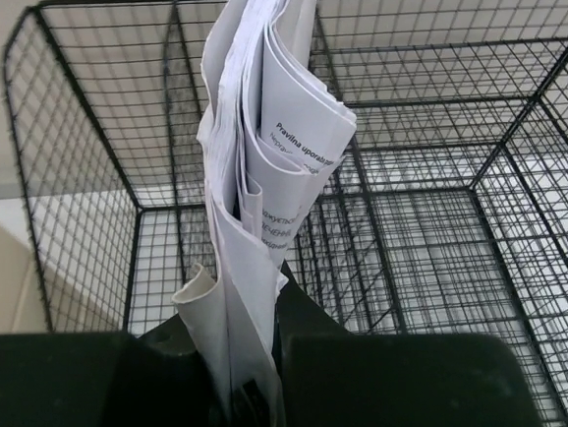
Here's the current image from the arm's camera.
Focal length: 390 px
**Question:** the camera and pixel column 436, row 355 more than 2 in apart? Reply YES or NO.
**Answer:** NO.

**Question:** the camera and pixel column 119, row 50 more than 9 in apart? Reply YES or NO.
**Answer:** YES.

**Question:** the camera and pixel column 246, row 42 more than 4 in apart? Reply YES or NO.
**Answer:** NO.

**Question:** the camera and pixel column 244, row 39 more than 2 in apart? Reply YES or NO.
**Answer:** YES.

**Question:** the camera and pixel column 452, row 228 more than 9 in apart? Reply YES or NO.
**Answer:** YES.

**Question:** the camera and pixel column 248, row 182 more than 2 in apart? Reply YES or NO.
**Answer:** YES.

